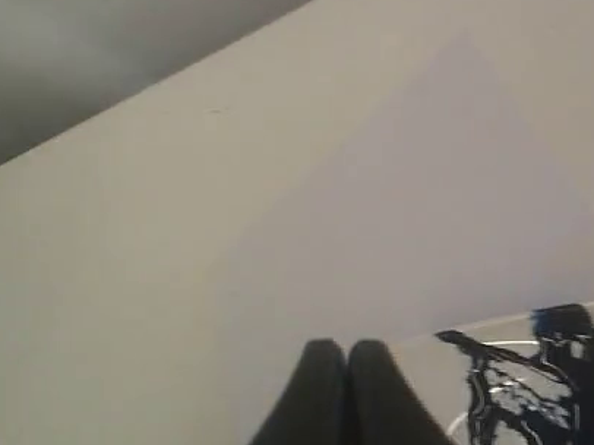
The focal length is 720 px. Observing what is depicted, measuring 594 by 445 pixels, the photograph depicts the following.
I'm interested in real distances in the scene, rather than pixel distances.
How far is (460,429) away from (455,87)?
0.223 meters

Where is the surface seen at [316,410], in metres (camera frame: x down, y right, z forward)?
(0.024, 0.003, 0.093)

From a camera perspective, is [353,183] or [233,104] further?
[233,104]

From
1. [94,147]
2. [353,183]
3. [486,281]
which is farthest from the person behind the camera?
[94,147]

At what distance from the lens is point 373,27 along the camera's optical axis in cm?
56.5

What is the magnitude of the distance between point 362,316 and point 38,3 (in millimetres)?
613

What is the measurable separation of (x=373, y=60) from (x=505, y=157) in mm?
164

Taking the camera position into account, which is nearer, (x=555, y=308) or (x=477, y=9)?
(x=555, y=308)

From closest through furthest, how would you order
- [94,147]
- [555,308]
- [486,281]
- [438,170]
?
[555,308], [486,281], [438,170], [94,147]

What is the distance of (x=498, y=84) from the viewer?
451 millimetres

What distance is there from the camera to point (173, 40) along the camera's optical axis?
88.5 centimetres

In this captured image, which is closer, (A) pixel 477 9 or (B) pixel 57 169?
(A) pixel 477 9

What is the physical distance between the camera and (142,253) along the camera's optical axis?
0.708 meters

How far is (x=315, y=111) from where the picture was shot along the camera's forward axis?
583 mm

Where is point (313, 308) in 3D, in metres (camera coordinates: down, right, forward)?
(0.060, 0.012, 0.503)

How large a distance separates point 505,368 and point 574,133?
0.448 feet

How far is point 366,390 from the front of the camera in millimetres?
97

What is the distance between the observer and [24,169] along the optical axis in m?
1.046

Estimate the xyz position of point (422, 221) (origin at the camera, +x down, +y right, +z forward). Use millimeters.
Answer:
(0, 80, 458)

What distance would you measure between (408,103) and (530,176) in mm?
125

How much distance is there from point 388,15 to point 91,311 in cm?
42.0

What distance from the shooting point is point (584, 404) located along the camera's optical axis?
0.336 m

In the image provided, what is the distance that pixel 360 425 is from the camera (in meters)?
0.090
